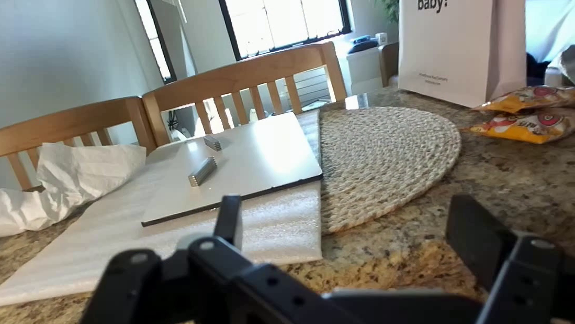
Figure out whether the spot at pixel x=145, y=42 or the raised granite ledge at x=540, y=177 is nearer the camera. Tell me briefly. I'd say the raised granite ledge at x=540, y=177.
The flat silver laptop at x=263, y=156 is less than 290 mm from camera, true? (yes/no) no
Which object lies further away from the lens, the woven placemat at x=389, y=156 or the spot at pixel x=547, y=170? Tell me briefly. The woven placemat at x=389, y=156 is farther.
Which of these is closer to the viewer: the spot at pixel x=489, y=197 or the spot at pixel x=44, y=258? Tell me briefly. The spot at pixel x=489, y=197 is closest.
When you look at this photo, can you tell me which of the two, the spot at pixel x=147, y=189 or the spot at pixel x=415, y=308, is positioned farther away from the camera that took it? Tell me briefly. The spot at pixel x=147, y=189 is the more distant one.
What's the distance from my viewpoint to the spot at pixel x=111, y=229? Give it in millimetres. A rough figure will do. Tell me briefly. Depth: 399 mm.
